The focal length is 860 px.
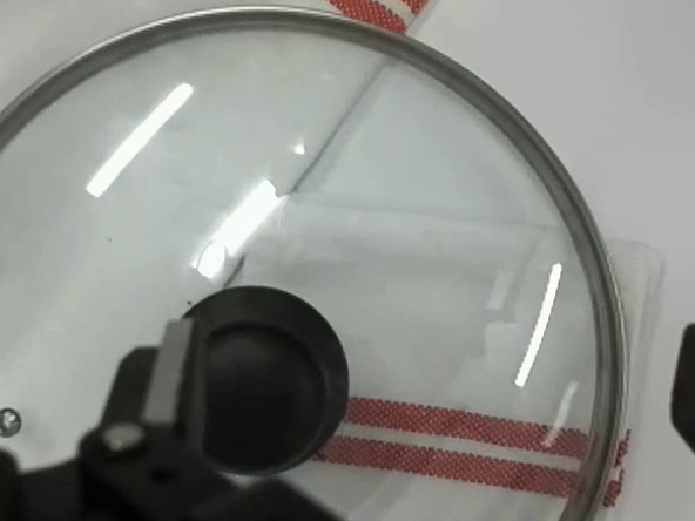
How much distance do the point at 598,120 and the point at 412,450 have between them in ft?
0.44

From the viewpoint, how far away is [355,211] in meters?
0.31

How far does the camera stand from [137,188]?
301 millimetres

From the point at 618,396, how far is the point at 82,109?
215mm

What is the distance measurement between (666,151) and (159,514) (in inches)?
10.43

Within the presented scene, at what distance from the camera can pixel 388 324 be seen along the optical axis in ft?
1.02

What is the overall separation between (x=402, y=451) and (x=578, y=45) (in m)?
0.16

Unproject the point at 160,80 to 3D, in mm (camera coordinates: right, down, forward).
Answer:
(-66, -64, 299)

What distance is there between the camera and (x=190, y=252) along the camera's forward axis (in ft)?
0.99

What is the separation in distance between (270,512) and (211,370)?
0.16 meters

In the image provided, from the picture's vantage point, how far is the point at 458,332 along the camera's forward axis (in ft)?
1.02

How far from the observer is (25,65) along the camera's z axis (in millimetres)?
296

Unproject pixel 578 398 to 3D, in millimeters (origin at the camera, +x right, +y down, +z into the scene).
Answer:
(82, 49, 316)

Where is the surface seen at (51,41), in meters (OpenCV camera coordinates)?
(-0.105, -0.077, 0.296)

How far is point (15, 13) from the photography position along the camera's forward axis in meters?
0.29

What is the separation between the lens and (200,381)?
0.14 m

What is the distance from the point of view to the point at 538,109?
0.31 m

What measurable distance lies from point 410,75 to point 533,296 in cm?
9.0
